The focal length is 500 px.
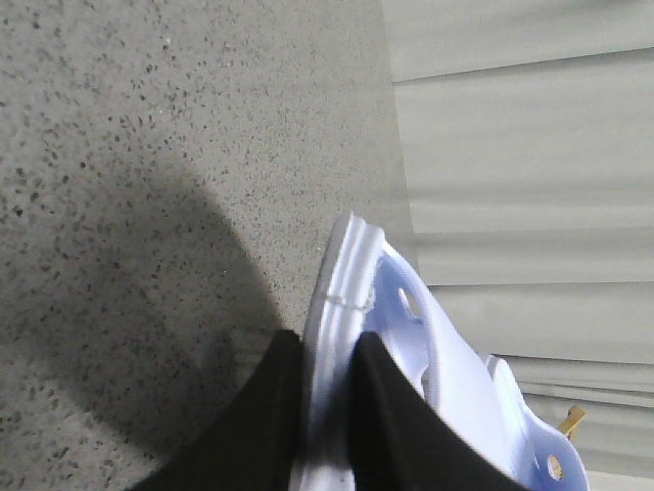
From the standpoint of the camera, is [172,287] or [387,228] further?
[387,228]

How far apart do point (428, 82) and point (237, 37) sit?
14.89 inches

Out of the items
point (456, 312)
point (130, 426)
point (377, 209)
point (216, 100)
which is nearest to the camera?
point (130, 426)

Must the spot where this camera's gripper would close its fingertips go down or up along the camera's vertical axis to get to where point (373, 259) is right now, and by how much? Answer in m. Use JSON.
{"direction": "up", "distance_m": 0.025}

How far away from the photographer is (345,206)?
42.5cm

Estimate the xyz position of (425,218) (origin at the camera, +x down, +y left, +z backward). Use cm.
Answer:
(-1.0, -14.4, -73.9)

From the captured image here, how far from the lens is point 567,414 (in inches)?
40.83

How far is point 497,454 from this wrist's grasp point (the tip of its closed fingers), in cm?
8.2

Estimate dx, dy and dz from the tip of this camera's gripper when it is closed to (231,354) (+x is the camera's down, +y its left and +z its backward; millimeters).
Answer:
(30, 47, -131)

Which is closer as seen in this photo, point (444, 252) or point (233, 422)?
point (233, 422)

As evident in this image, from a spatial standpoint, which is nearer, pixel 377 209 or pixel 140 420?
pixel 140 420

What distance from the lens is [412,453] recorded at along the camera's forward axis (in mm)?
70

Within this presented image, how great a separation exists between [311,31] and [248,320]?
201 mm

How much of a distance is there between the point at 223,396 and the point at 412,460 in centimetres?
18.9

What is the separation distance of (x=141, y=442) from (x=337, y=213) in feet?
0.812

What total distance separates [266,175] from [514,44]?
378mm

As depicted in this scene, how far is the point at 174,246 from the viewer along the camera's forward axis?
0.203 m

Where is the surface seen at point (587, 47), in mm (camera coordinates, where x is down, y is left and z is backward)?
(-180, -264, -517)

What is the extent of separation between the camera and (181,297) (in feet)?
0.680

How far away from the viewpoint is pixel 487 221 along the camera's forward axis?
2.358 ft

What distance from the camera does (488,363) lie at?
21.9 centimetres

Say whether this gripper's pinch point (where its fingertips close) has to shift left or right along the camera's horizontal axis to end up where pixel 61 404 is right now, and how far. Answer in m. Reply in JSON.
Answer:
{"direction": "left", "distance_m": 0.079}

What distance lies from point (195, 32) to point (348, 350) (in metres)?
0.168

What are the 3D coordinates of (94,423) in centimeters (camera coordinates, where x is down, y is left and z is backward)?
(6.4, 7.5, -16.4)

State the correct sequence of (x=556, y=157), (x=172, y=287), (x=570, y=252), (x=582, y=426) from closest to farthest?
(x=172, y=287) → (x=556, y=157) → (x=570, y=252) → (x=582, y=426)

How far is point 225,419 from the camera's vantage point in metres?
0.077

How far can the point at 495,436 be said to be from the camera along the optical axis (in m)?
0.167
